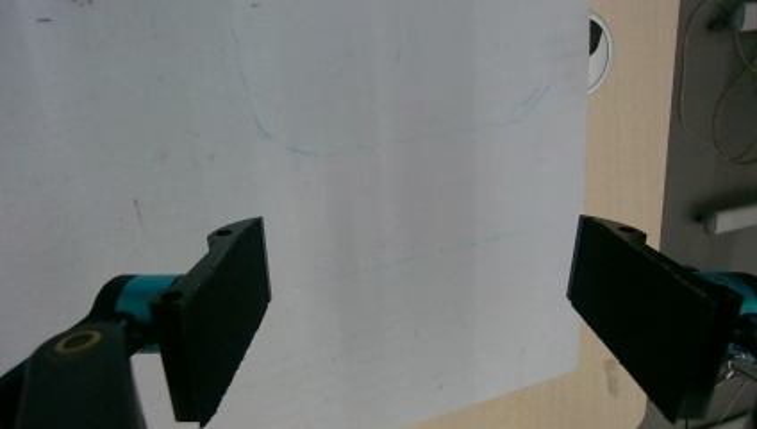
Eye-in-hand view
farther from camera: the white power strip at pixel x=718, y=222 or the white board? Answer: The white power strip
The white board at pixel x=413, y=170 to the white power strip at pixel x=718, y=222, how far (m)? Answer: 1.401 m
